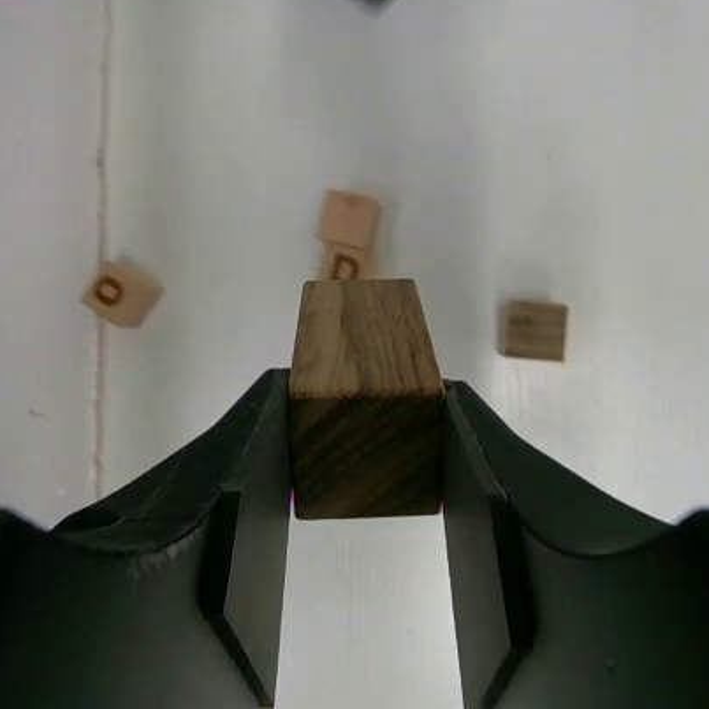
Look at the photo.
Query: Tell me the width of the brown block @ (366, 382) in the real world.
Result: 2.8 centimetres
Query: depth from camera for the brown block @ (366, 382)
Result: 13.1 centimetres
